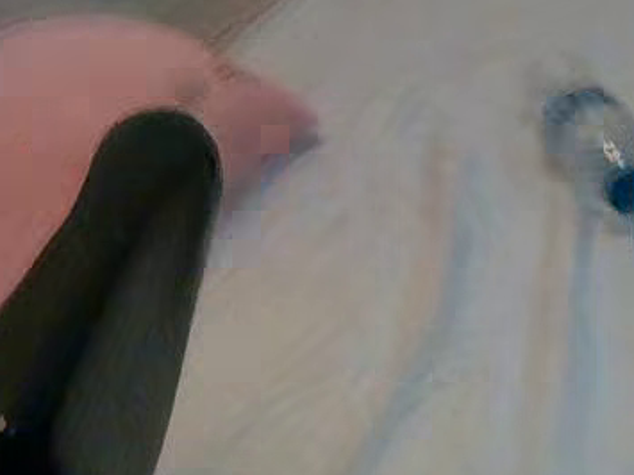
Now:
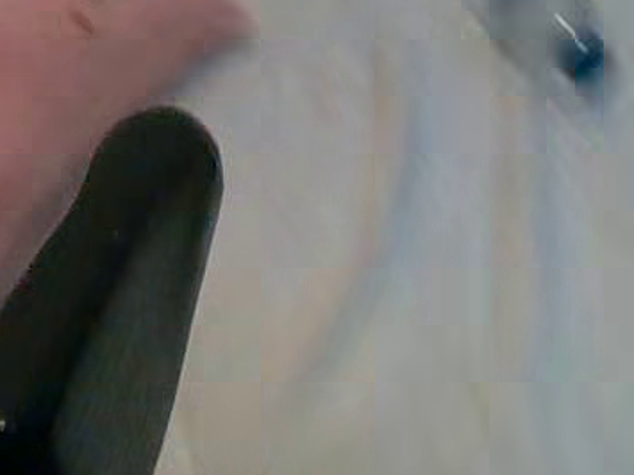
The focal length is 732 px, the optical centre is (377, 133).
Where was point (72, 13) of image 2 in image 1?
hidden
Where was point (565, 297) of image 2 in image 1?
[585, 425]
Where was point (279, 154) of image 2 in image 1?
[332, 257]
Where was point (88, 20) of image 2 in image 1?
hidden
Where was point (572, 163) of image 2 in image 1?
[607, 286]
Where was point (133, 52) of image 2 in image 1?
hidden
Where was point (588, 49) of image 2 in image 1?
[629, 172]
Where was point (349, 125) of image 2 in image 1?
[399, 233]
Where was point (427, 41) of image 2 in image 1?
[482, 151]
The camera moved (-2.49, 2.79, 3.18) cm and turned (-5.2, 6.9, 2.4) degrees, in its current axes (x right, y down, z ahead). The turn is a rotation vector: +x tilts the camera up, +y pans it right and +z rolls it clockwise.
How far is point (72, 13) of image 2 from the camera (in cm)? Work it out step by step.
Same point in image 1: hidden, so can't triangulate
Depth ≈ 40.7 cm
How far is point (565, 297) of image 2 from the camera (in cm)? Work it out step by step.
Same point in image 1: (585, 425)
Lens distortion: small
Without the rotation = (585, 425) rotated by (5.2, -6.9, -2.4) degrees = (498, 337)
Shift in x = 498 - 565 = -67 px
Pixels from centre = 498 - 377 = 121 px
Depth = (focal length × move right - pixels from centre × move ahead) / shift = (732 × (-2.49) - 121 × 3.18) / (-67) = (-1822.68 - 384.78) / (-67) = -2207.46 / (-67) = 32.9 cm
